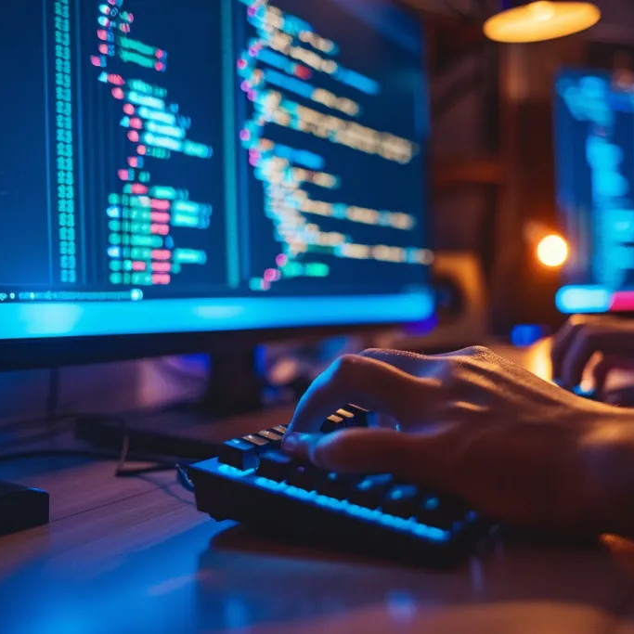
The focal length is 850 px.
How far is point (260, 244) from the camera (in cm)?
80.6
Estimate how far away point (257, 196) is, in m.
0.799
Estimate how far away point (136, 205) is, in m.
0.669
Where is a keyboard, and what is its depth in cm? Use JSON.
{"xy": [333, 503], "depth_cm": 46.8}
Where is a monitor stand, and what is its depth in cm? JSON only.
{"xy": [193, 419], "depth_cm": 80.7}
